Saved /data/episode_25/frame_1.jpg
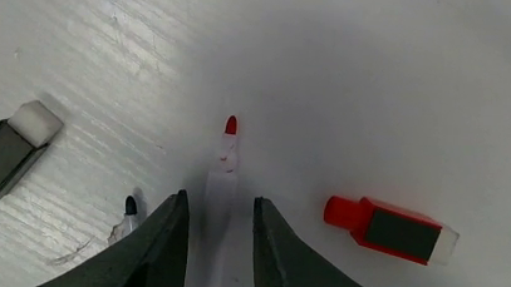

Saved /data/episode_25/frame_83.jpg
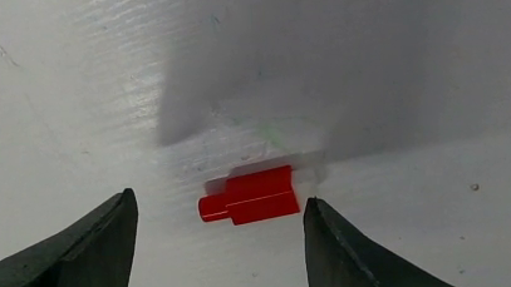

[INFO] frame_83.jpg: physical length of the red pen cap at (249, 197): 3 cm
